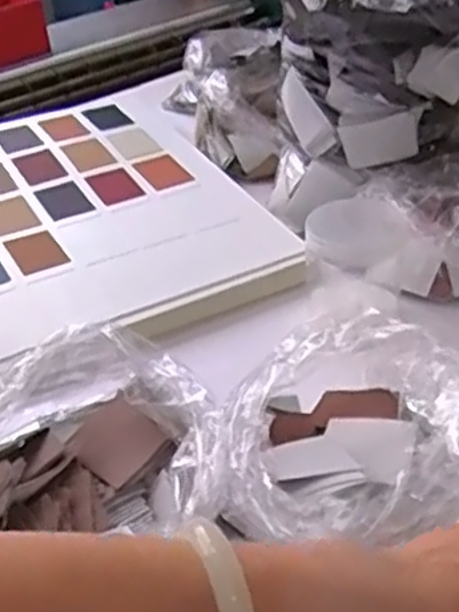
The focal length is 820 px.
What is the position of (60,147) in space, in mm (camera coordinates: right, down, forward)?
(-201, -188, 970)

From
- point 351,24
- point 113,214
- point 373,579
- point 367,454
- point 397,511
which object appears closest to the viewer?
point 373,579

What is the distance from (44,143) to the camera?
0.98 metres

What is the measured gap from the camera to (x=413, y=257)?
0.73 m

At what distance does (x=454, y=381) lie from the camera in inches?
21.68

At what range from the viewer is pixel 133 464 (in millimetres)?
545

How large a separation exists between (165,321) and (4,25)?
2.638ft

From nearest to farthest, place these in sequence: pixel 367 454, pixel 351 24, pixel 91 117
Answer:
pixel 367 454 < pixel 351 24 < pixel 91 117

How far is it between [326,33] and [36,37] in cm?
75.0

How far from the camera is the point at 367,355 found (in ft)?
2.04

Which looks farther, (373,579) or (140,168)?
(140,168)

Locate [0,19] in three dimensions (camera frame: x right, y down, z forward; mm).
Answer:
(-368, -459, 1316)

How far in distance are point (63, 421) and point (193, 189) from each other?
1.251ft

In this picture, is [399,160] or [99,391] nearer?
[99,391]

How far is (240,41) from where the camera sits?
1.25 metres

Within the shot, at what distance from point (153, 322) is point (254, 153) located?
0.33 m

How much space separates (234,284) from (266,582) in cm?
45.8

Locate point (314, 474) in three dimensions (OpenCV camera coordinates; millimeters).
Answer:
(57, 113, 547)

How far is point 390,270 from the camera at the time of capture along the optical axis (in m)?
0.73

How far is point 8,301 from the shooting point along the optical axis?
0.76 meters

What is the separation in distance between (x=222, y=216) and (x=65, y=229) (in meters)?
0.16

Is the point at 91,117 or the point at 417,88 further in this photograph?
the point at 91,117

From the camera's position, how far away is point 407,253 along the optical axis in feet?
2.37
